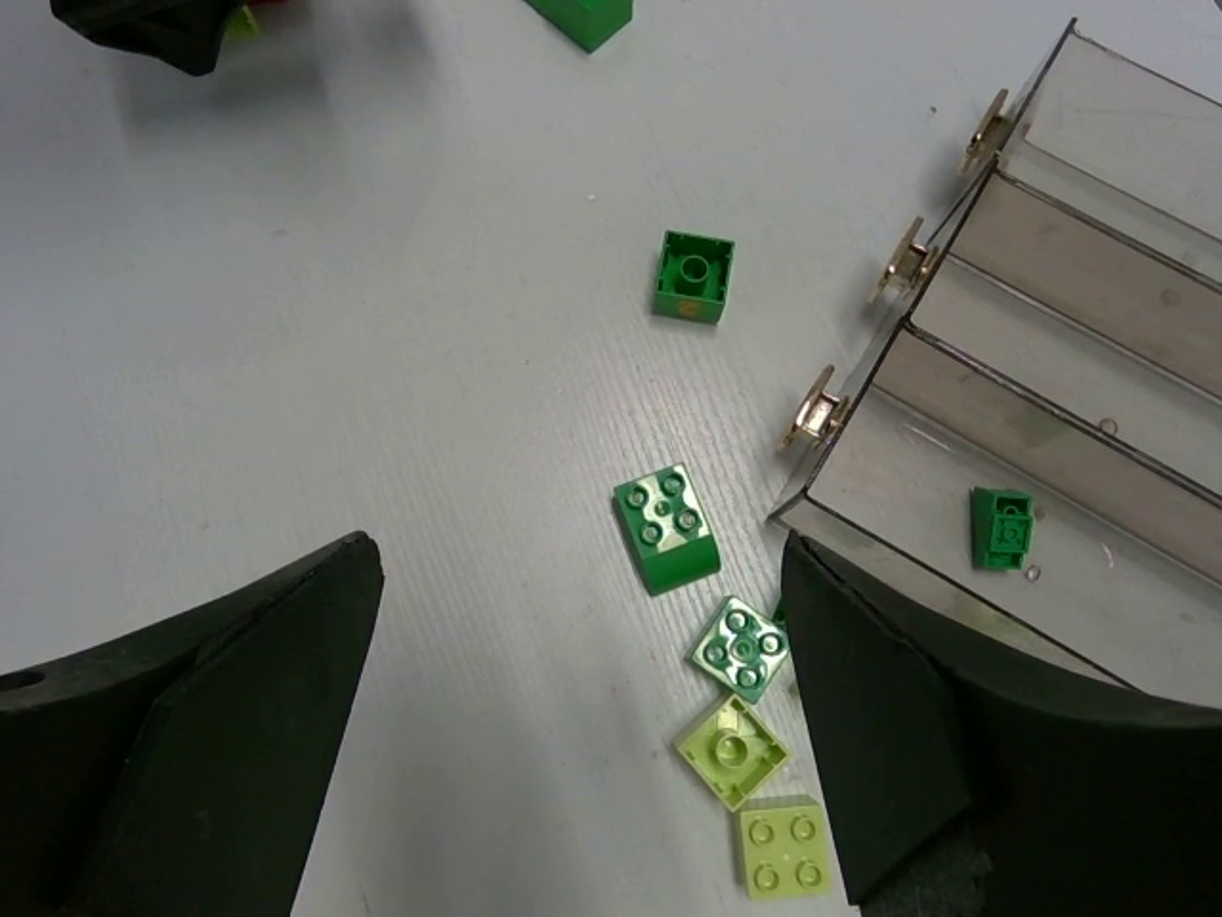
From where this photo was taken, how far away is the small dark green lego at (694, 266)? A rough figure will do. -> Its depth is about 34 cm.
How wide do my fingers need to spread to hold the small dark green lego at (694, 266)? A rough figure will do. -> I'd put it at 3 cm.
